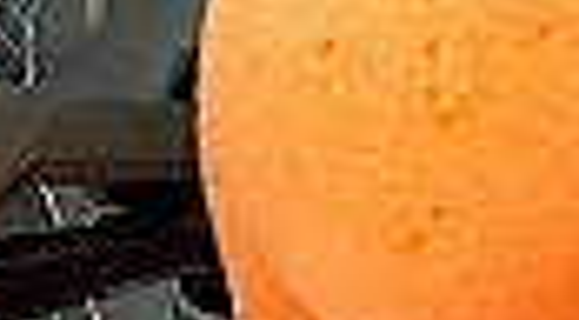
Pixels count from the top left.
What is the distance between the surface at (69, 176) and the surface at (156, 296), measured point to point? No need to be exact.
Around 335 millimeters.

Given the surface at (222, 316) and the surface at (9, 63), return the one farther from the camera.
The surface at (9, 63).

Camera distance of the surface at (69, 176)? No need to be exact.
Around 202 millimeters.

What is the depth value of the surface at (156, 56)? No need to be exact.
Around 540 millimeters.

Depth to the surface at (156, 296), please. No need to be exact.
Around 515 millimeters.

